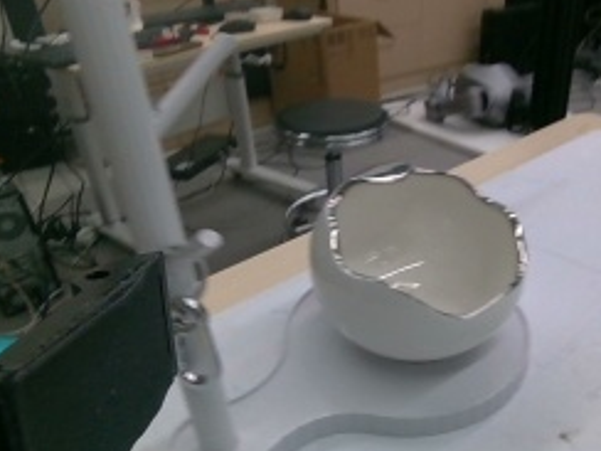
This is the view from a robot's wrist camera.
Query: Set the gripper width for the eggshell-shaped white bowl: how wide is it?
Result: 131 mm
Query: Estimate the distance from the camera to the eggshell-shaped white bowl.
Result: 388 mm
